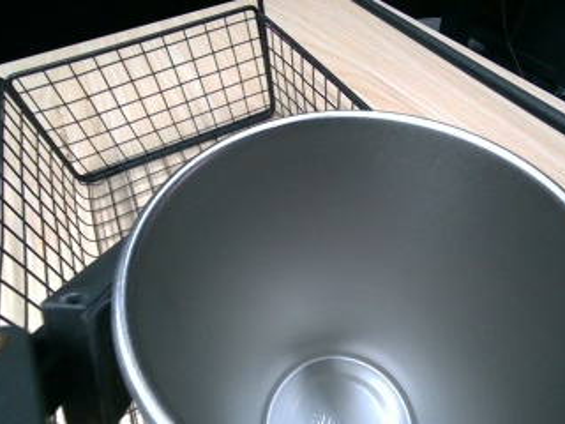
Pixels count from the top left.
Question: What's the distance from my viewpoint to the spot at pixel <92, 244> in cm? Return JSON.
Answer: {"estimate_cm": 23}

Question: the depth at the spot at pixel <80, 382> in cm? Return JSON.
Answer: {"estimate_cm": 6}

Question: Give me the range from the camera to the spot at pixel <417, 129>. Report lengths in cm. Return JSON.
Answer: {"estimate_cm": 8}

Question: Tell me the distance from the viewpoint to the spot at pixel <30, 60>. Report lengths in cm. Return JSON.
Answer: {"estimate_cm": 39}

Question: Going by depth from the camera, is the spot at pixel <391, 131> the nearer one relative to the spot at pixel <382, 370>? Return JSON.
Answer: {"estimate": true}

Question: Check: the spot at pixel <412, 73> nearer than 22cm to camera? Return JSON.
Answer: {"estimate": false}

